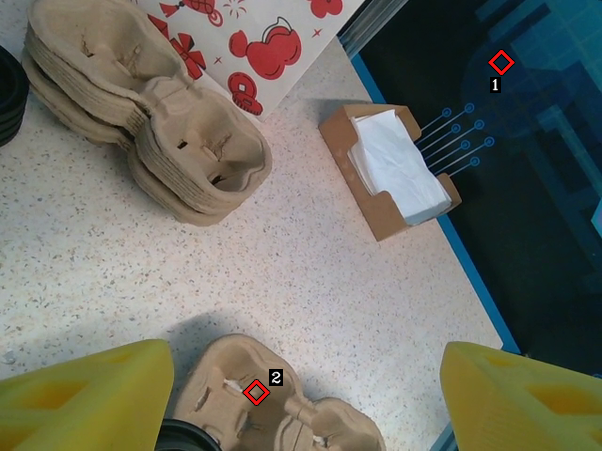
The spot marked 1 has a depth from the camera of 62.6cm.
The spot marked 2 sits 33.6cm from the camera.
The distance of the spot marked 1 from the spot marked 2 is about 65.1cm.
